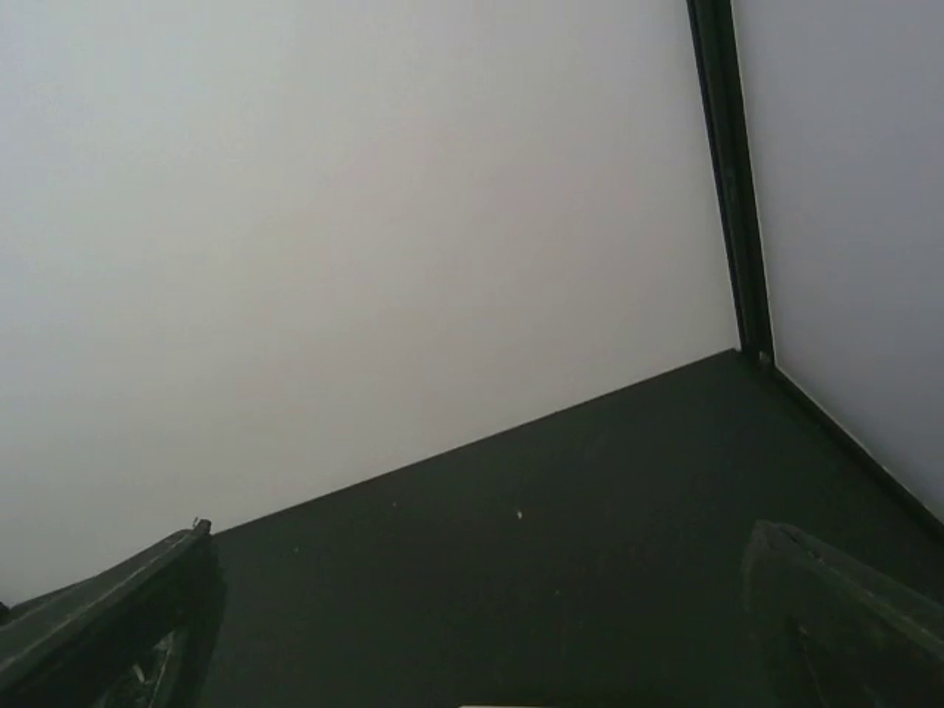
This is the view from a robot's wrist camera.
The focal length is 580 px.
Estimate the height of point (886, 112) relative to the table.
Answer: Its height is 31 centimeters.
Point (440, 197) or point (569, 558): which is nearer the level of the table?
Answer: It's point (569, 558).
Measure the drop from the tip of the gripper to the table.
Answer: The drop is 40 centimeters.
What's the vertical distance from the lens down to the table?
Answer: It's 47 centimeters up.
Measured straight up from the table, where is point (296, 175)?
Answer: Its height is 39 centimeters.
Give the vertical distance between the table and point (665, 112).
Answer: It's 31 centimeters up.
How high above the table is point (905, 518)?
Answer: Its height is 0 centimeters.
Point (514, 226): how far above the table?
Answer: Its height is 25 centimeters.
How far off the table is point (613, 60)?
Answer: Its height is 38 centimeters.
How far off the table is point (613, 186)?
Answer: It's 25 centimeters up.
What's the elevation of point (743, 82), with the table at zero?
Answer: Its height is 32 centimeters.
